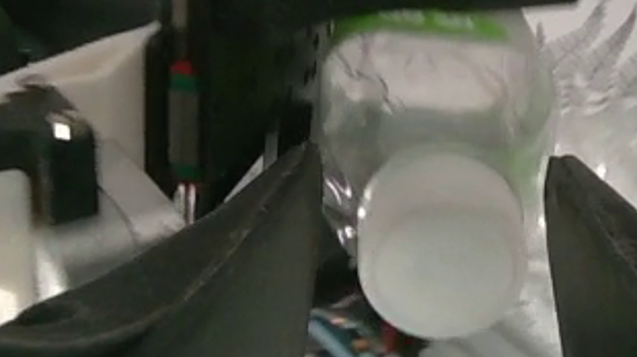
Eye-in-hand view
<question>What does the white cap seen at (440,245) measure across?
A. 1 cm
B. 3 cm</question>
<answer>B</answer>
<question>depth of the white cap seen at (440,245)
A. 29 cm
B. 15 cm
C. 7 cm
D. 4 cm</question>
<answer>B</answer>
